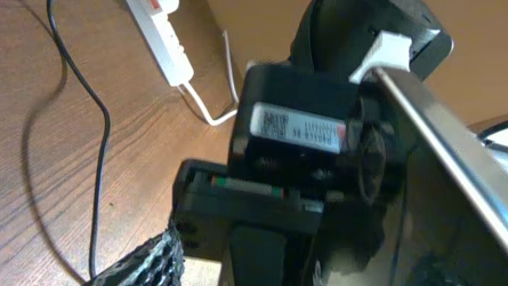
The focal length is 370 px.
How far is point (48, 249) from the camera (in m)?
0.281
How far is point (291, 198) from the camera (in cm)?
14.5
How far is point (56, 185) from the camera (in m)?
0.307
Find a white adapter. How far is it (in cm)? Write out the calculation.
Location: (153, 0)
Edges: (137, 22), (178, 1)
Size in the image = sqrt((178 - 137)^2 + (22 - 1)^2) = 46 px
Actual size: about 6.8 cm
Depth = focal length * actual size / size in the image = 370 * 6.8 / 46 = 54.7 cm
